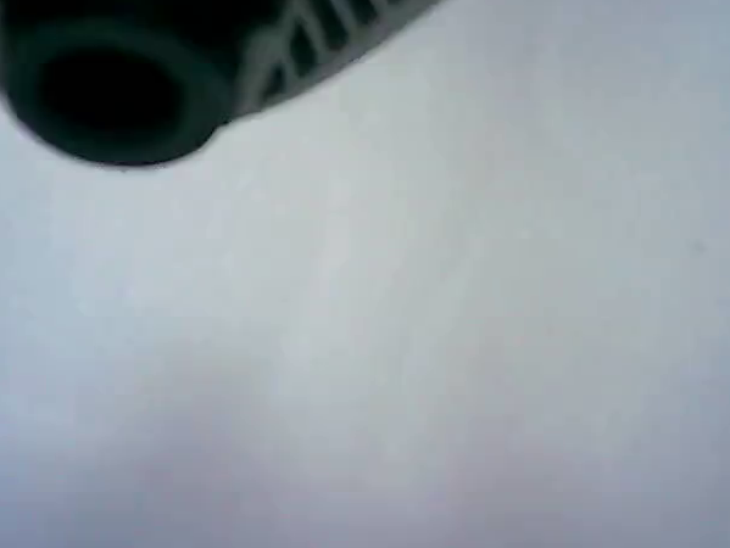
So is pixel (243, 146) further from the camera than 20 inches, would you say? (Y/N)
N

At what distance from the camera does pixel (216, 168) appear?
7.1 inches

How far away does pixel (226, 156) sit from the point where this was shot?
7.1 inches

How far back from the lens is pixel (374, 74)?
6.6 inches

